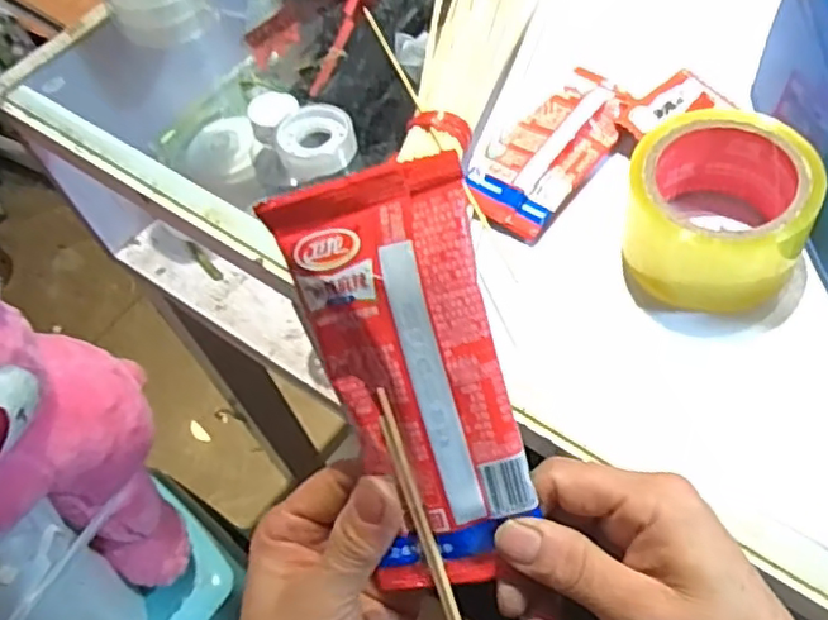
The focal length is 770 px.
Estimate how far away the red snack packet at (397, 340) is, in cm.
24.6
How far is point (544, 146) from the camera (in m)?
0.473
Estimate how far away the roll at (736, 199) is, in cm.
42.7
